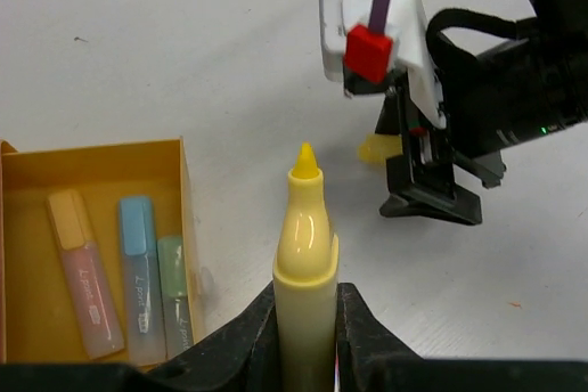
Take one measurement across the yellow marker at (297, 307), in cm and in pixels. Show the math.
Physical size ~ 1.4 cm
Edge pixels: (276, 307), (335, 309)
Apparent size = sqrt((335 - 276)**2 + (309 - 307)**2) = 59 px
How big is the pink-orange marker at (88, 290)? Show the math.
Physical size ~ 11.2 cm
Edge pixels: (62, 192), (106, 353)
Apparent size = sqrt((106 - 62)**2 + (353 - 192)**2) = 167 px
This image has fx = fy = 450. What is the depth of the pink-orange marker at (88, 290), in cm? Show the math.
Depth = focal length * physical size / apparent size = 450 * 11.2 / 167 = 30.2 cm
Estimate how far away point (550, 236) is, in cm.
37.8
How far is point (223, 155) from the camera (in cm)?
35.0
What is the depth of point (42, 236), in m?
0.31
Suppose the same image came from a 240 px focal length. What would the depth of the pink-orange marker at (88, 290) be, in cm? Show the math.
Depth = focal length * physical size / apparent size = 240 * 11.2 / 167 = 16.1 cm
